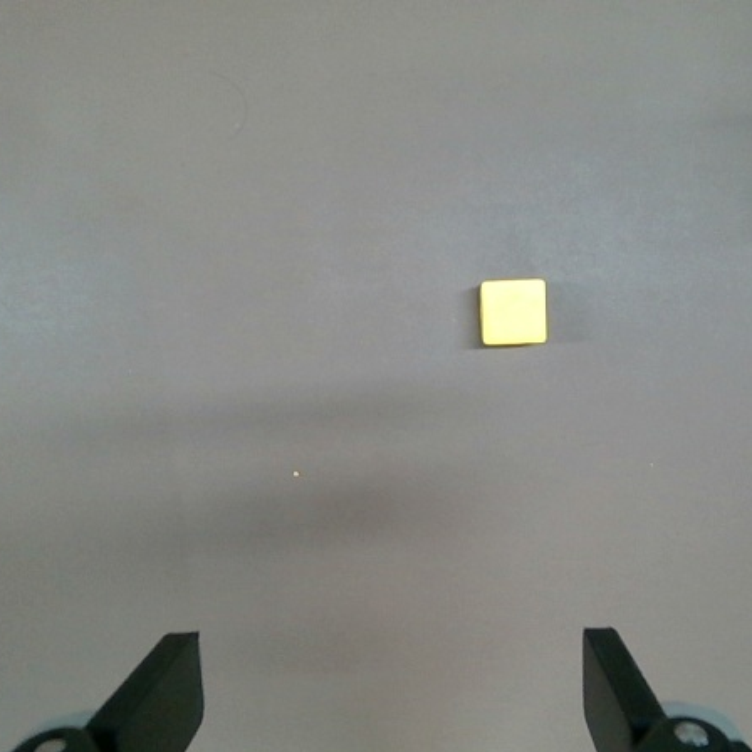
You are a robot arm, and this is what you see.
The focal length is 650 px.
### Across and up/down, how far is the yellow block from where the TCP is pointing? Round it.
0.07 m right, 0.10 m up

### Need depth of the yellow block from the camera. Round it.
0.50 m

